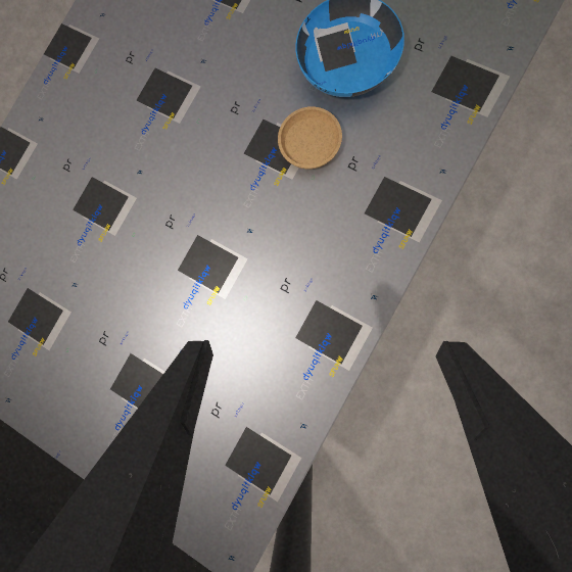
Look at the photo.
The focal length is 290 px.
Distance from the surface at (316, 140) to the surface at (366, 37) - 13.0cm
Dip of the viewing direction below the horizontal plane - 83°
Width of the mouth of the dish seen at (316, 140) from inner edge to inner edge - 6.4cm
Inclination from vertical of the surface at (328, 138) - 89°
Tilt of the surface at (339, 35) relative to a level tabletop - 0°
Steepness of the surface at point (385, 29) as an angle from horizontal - 51°
